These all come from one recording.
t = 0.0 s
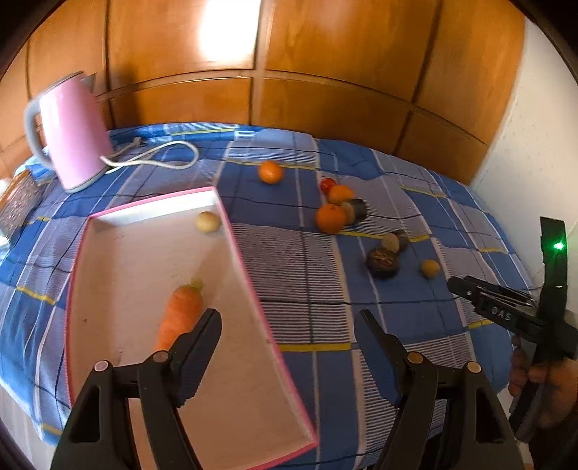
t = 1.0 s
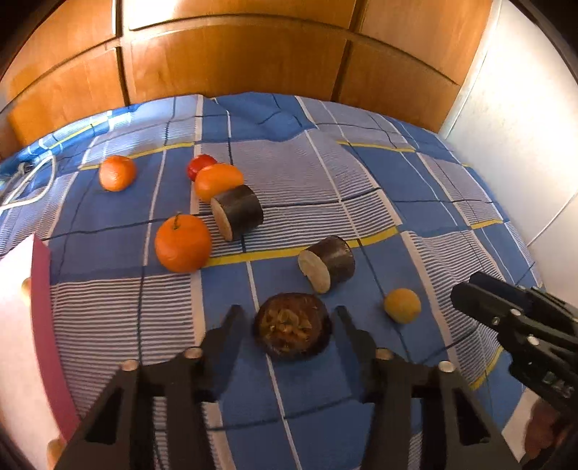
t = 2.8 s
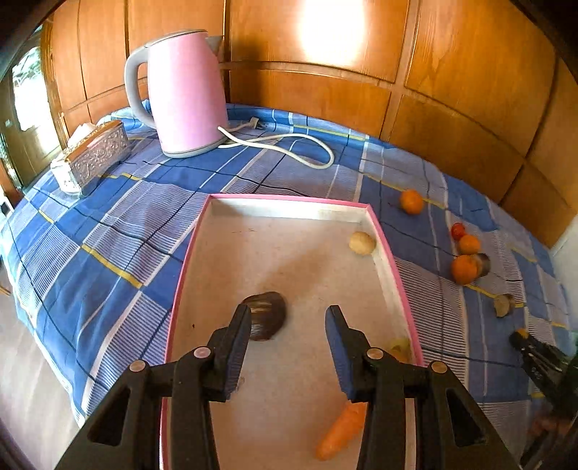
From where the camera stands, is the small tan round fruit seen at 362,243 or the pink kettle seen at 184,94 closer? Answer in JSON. {"estimate": "small tan round fruit"}
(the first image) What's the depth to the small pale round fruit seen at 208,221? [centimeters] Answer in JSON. {"estimate_cm": 24.1}
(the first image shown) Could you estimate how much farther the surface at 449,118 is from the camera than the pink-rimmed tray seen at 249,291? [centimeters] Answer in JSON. {"estimate_cm": 22.5}
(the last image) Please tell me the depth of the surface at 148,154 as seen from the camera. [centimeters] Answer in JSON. {"estimate_cm": 36.7}
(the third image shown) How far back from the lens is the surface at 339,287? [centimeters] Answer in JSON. {"estimate_cm": 20.4}
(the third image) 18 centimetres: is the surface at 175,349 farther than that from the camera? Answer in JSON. {"estimate": false}
